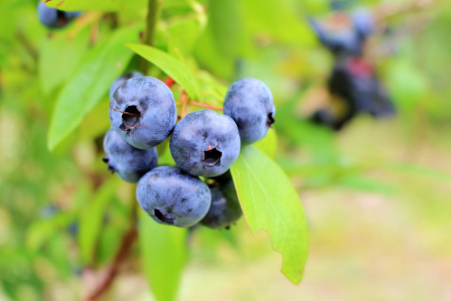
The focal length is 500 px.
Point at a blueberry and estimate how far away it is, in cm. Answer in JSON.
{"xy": [173, 196], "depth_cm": 10.5}
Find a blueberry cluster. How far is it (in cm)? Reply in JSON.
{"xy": [186, 147], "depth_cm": 10.1}
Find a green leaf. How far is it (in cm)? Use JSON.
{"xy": [272, 207], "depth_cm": 10.8}
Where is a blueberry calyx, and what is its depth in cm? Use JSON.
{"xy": [130, 118], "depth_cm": 10.2}
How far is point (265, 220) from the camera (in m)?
0.106
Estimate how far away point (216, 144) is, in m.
0.100
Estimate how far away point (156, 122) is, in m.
0.100
